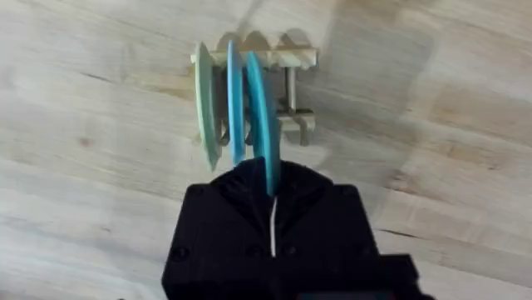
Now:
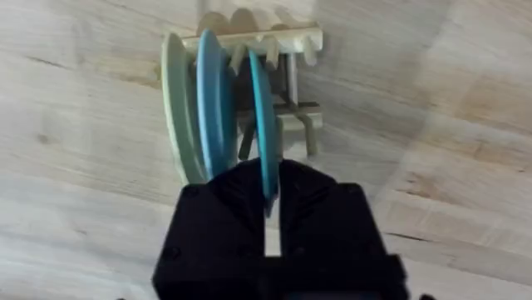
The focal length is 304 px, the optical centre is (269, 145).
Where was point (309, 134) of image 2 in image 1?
[304, 134]
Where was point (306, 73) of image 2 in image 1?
[303, 84]
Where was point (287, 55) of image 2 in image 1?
[287, 68]
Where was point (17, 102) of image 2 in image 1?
[68, 111]
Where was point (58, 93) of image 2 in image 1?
[102, 103]
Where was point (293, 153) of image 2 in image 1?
[291, 154]
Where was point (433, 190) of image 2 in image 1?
[417, 187]
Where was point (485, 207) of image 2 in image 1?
[464, 204]
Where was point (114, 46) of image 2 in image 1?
[151, 64]
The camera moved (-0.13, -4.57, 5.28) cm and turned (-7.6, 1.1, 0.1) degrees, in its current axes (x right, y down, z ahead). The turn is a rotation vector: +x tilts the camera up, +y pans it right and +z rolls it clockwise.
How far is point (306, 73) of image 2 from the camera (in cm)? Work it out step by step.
In image 1: (303, 84)
Lens distortion: small
Corrected for the turn = (303, 84) rotated by (7.6, -1.1, -0.1) degrees = (298, 41)
Disparity in y = 41 - 73 = -32 px
Pixels from centre = 41 - 145 = -104 px
Depth = (focal length * move down - pixels from centre * move ahead) / disparity = (304 * (-4.57) - (-104) * 5.28) / (-32) = (-1389.28 - (-549.12)) / (-32) = -840.16 / (-32) = 26.3 cm
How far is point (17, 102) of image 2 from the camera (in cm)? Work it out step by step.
In image 1: (68, 111)
Lens distortion: small
Corrected for the turn = (68, 111) rotated by (7.6, -1.1, -0.1) degrees = (54, 69)
Disparity in x = 54 - 17 = 37 px
Pixels from centre = 54 - 269 = -215 px
Depth = (focal length * move right - pixels from centre * move ahead) / disparity = (304 * (-0.13) - (-215) * 5.28) / 37 = (-39.52 - (-1135.2)) / 37 = 1095.68 / 37 = 29.6 cm
